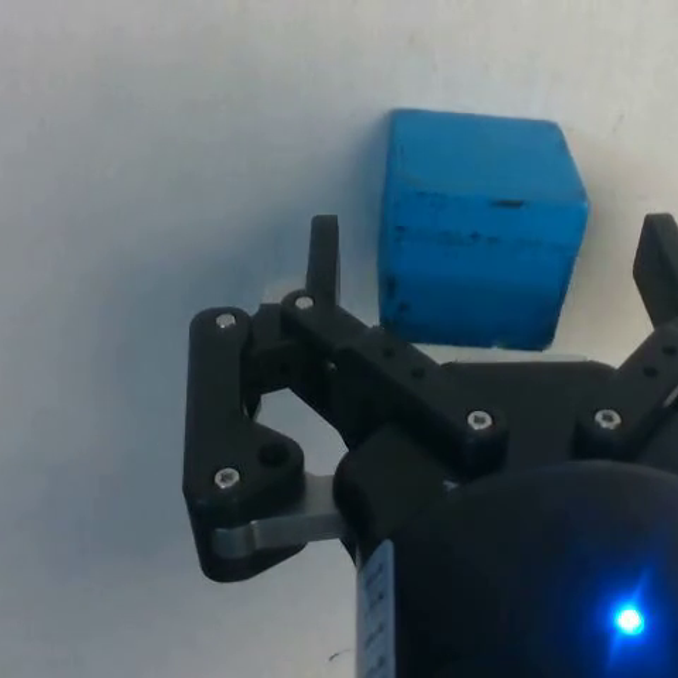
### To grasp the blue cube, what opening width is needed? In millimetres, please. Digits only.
50

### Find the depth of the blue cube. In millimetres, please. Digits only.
211

